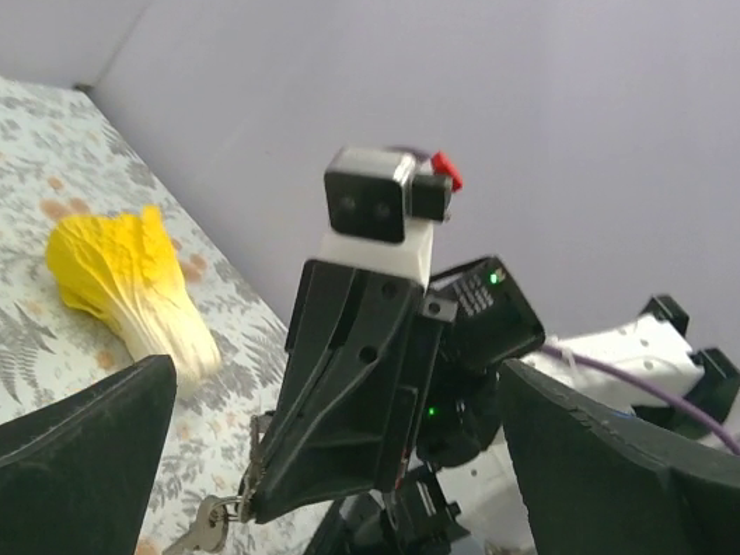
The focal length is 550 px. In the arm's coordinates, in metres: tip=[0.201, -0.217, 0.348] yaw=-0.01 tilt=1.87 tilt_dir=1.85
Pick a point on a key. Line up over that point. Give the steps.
Key: pixel (205, 536)
Going straight down, the gripper lands: below the image
Offset right in the image ≈ 0.020 m
Offset up in the image ≈ 0.012 m
Image right, in the arm's axes = (cos(yaw), sin(yaw)) = (cos(-0.01), sin(-0.01)) = (1.000, -0.010)
Image up, in the arm's axes = (-sin(yaw), cos(yaw)) = (0.010, 1.000)
Move = offset right × image right + offset up × image up = 0.020 × (1.000, -0.010) + 0.012 × (0.010, 1.000) = (0.020, 0.012) m
Target = tip + move = (0.201, -0.217) + (0.020, 0.012) = (0.221, -0.205) m
Distance to move = √(0.020² + 0.012²) = 0.023 m
Lined up before the move (within 0.02 m)? 0.023 ≥ 0.02, so no
